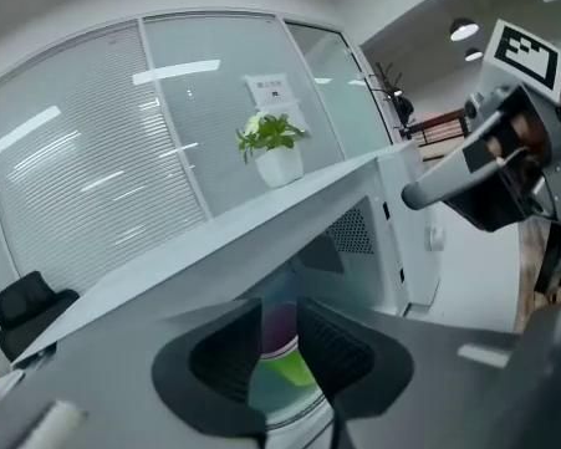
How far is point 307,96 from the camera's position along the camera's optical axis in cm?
122.4

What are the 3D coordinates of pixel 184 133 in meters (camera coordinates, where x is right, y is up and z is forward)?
(-0.499, 0.464, 0.839)

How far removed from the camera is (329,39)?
143.9 centimetres

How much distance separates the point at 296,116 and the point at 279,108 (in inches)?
5.56

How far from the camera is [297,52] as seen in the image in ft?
3.844

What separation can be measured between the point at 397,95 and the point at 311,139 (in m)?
1.311

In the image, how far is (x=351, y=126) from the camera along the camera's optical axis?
1.534 m

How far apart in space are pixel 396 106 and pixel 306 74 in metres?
1.057

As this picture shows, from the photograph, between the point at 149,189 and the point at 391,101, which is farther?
the point at 391,101

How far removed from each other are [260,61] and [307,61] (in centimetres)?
54.6

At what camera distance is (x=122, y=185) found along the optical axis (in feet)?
2.330

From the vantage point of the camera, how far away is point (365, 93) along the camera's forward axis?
5.480 ft

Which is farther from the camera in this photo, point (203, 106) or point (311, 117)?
point (311, 117)

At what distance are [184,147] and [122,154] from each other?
0.312 metres

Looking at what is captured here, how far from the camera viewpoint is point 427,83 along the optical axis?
165.1cm

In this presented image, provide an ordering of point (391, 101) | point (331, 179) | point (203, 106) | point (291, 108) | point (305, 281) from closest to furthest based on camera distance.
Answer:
1. point (331, 179)
2. point (305, 281)
3. point (203, 106)
4. point (291, 108)
5. point (391, 101)

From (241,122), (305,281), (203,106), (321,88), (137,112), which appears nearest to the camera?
(305,281)

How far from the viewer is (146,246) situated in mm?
774

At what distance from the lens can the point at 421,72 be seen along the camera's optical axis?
5.356 ft

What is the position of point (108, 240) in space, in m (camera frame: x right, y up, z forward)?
(-0.789, -0.090, 0.686)

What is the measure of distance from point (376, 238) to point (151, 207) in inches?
36.59

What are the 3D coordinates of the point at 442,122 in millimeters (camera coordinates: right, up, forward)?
(1903, 1155, 1587)

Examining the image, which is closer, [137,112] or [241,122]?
[137,112]
